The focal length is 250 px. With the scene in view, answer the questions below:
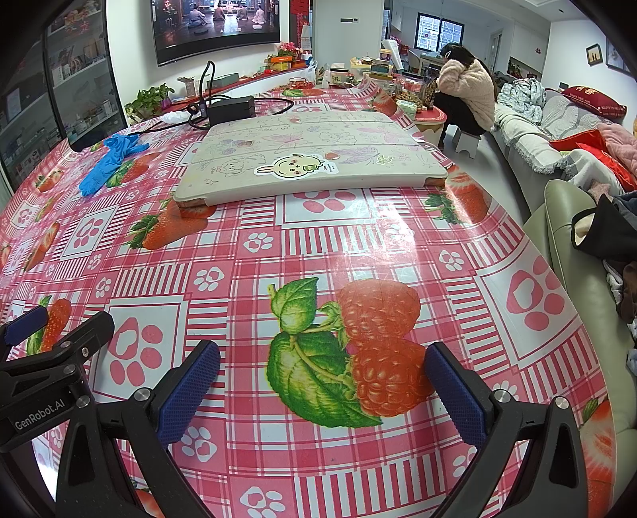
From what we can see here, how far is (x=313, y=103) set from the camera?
348mm

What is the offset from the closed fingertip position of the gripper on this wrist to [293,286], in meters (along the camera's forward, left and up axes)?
(0.006, 0.016, 0.029)

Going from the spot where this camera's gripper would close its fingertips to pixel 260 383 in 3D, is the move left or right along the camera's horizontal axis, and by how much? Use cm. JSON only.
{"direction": "left", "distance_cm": 2.9}

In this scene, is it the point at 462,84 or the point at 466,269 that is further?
the point at 462,84

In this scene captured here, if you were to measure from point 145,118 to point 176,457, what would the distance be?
2189mm

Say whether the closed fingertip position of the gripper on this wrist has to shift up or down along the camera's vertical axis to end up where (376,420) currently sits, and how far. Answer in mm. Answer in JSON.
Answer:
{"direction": "down", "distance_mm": 29}

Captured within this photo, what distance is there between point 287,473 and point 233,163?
0.754ft

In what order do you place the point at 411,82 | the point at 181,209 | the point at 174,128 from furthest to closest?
the point at 411,82 → the point at 174,128 → the point at 181,209

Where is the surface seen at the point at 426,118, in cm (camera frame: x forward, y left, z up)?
(93.7, -51.0, 74.0)

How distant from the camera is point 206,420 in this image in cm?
9.1

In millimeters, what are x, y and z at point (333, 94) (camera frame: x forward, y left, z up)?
(375, -24, 335)

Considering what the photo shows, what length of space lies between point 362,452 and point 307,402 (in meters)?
0.034

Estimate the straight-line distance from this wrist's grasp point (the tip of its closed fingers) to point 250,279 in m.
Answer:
0.054

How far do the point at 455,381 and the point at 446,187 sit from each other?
18.2cm

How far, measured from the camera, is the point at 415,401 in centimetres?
9.8

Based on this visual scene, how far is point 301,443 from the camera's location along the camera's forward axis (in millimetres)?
88

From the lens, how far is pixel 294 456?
0.275 feet

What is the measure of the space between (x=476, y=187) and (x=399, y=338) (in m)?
0.155

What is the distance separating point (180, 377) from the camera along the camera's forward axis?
74 millimetres

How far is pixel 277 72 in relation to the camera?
2128 millimetres

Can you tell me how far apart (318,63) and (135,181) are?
3.781 metres

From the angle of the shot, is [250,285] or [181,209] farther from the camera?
[181,209]

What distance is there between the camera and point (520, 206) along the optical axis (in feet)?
3.777

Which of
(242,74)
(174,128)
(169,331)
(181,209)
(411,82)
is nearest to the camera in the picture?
(169,331)

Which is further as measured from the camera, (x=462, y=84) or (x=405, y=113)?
(x=462, y=84)

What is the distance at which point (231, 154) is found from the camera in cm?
21.1

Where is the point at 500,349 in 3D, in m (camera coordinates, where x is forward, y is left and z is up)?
(0.106, -0.101, -0.043)
